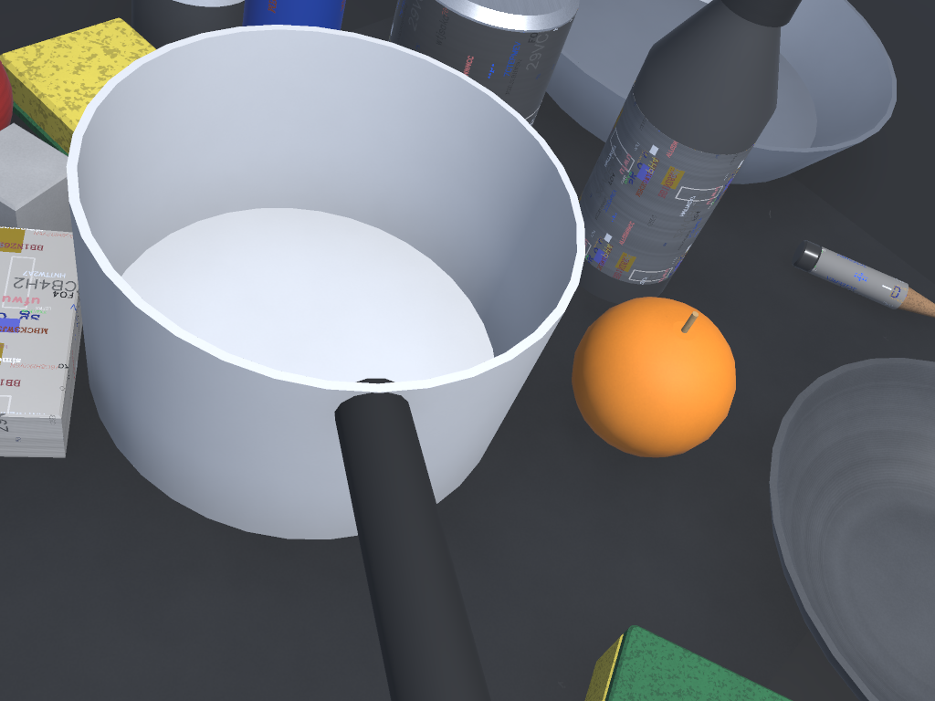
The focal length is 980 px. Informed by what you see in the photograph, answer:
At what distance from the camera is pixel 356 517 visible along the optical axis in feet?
0.833

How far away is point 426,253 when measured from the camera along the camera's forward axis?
0.441 m

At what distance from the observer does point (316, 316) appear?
40.5 centimetres

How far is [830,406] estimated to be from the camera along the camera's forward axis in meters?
0.413

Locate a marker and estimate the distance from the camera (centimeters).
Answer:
(860, 278), 50.2 centimeters

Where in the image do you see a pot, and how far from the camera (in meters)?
(327, 274), 0.420 meters

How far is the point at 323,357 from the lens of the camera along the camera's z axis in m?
0.393

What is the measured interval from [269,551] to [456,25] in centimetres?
21.5

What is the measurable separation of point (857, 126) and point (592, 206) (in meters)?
0.214

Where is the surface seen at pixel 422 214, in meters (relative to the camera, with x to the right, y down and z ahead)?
(-0.020, -0.060, 0.429)

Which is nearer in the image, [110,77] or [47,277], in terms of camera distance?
[47,277]

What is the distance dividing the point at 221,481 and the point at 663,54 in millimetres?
233

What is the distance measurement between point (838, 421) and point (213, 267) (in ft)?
0.891

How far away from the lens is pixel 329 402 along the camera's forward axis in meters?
0.277

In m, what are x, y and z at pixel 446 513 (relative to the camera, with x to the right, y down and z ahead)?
(-0.008, 0.061, 0.368)

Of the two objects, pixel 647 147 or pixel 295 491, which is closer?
pixel 295 491

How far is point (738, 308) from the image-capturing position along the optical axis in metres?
0.481

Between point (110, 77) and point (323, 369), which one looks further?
point (110, 77)

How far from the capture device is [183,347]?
272 mm
